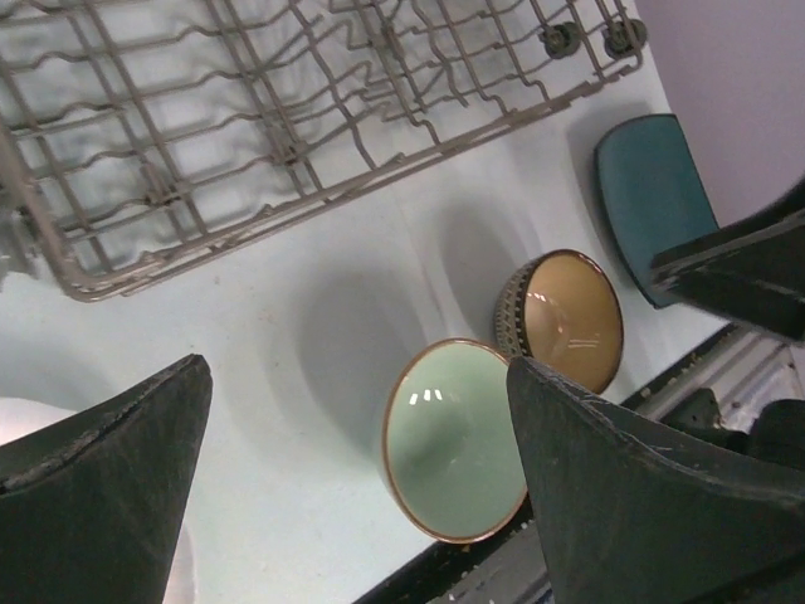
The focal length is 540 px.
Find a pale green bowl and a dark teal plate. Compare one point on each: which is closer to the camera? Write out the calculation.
Pale green bowl: pixel (449, 446), depth ≈ 36.9 cm
Dark teal plate: pixel (653, 195), depth ≈ 54.9 cm
Comparison: 36.9 < 54.9
Answer: pale green bowl
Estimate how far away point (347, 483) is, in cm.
35.2
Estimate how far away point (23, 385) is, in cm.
26.8
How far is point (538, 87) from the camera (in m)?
0.504
